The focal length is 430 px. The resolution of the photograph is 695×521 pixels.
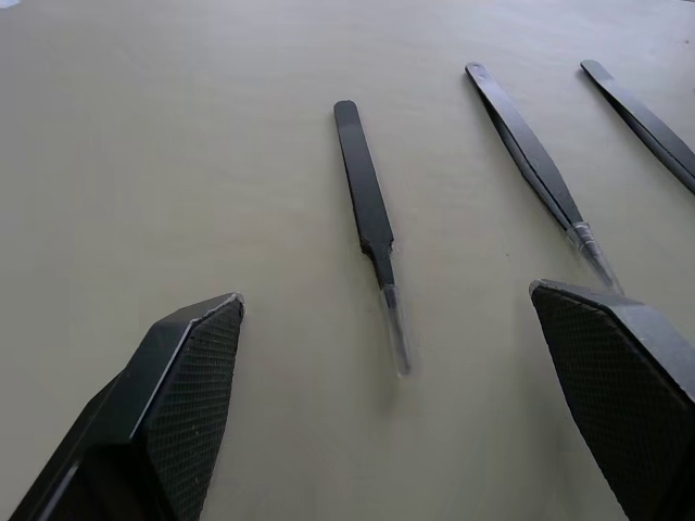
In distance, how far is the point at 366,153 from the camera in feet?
0.454

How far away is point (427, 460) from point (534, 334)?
0.041 meters

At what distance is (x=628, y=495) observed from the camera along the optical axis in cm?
6.7

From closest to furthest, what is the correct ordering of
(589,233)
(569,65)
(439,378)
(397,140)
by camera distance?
(439,378), (589,233), (397,140), (569,65)

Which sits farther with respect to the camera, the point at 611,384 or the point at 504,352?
the point at 504,352

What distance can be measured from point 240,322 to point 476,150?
0.328 feet

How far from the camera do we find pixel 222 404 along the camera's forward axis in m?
0.084

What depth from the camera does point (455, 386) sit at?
0.306 ft

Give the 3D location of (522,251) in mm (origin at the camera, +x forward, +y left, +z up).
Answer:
(120, -49, 2)

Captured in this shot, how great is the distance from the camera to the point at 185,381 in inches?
2.61

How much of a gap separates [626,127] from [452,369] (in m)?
0.131

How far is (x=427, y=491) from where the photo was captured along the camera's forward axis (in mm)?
81

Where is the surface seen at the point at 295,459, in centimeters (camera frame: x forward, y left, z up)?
(8.4, 1.0, -4.0)

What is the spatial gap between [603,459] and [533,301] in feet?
0.123

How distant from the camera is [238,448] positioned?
0.085 meters

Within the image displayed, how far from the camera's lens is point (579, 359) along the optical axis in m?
0.079

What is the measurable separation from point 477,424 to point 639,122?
0.463 ft

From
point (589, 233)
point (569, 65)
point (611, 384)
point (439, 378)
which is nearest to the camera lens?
point (611, 384)

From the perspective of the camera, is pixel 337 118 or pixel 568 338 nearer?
pixel 568 338

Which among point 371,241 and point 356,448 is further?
point 371,241

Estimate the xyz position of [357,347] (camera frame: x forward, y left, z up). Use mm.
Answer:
(99, -3, -20)

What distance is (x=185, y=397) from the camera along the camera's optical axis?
0.066 meters

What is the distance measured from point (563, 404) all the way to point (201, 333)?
0.245ft
